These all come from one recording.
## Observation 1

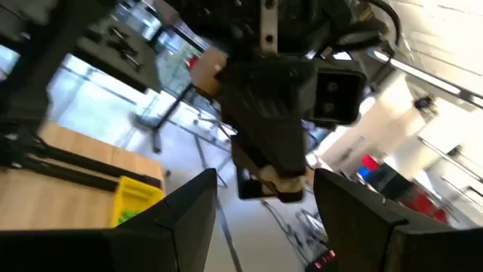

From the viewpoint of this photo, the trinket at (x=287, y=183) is 13 centimetres away.
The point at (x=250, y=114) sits 13 centimetres from the camera.
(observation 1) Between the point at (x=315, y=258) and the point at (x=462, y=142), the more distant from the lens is the point at (x=462, y=142).
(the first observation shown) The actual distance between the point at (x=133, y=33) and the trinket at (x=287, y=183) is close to 129 centimetres.
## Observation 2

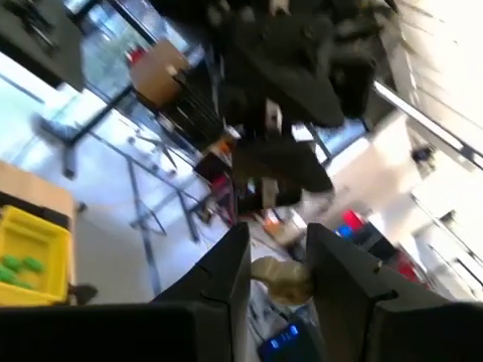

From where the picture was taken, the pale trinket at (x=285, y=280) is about 9 centimetres away.
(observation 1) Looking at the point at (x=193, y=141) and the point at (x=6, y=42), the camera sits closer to the point at (x=6, y=42).
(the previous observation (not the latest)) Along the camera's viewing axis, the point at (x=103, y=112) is 232 centimetres out.
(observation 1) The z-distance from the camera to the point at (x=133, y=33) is 117 centimetres.
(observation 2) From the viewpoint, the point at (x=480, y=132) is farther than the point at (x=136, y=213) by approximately 96 centimetres.
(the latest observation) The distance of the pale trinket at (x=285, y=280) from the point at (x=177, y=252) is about 289 centimetres.
